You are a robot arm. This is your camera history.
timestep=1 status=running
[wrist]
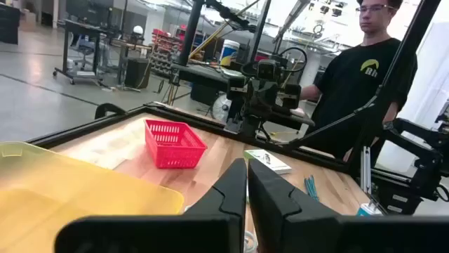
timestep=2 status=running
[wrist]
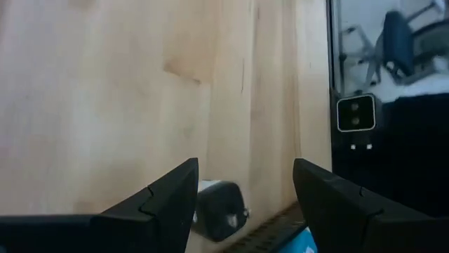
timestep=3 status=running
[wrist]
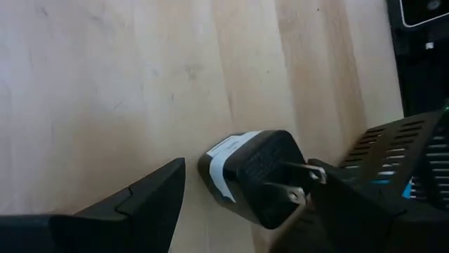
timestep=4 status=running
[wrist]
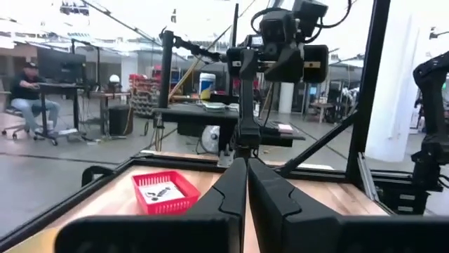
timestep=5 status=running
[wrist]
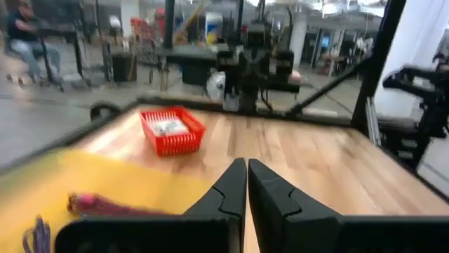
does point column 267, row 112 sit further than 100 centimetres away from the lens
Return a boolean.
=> false
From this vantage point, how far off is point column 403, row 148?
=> 75.3 centimetres
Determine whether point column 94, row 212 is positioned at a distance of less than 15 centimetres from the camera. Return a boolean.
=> false
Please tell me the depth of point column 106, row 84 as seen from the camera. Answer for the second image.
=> 17.2 centimetres
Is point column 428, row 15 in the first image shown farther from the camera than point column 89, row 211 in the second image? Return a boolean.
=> true
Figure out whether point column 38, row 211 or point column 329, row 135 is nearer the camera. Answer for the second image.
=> point column 38, row 211
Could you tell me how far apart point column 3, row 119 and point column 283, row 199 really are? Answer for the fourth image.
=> 486.8 centimetres
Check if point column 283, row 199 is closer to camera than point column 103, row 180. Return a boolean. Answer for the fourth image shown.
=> true
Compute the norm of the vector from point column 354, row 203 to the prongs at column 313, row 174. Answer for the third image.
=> 2.2 centimetres
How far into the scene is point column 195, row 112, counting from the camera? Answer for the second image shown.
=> 21.5 centimetres
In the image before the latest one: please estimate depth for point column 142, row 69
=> 446.7 centimetres
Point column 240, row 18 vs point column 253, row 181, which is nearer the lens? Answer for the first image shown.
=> point column 253, row 181
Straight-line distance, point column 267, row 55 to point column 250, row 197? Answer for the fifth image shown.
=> 49.4 centimetres
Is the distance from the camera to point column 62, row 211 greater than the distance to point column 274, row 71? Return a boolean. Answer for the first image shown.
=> false
